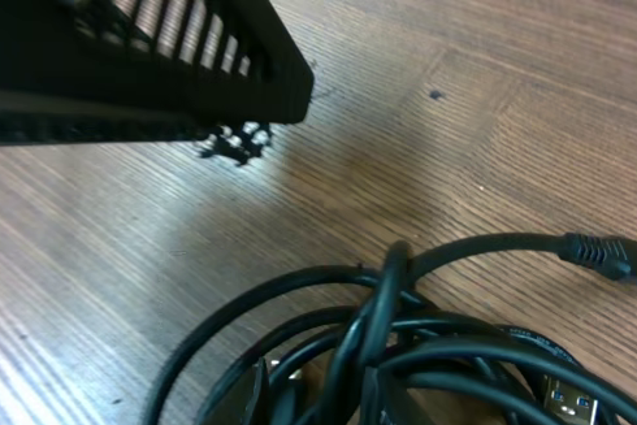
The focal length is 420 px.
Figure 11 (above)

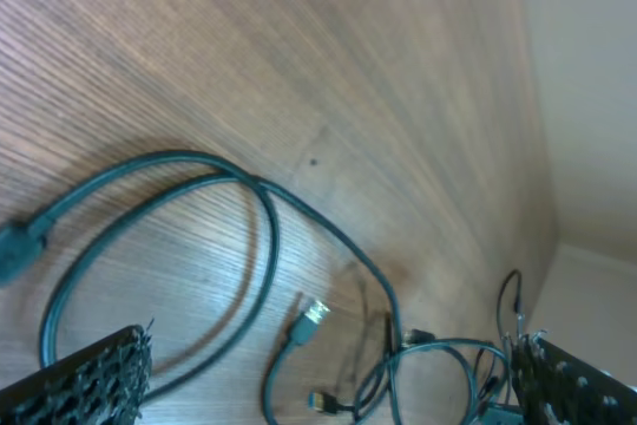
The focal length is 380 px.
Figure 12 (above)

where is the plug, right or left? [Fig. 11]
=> right
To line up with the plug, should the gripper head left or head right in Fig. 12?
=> left
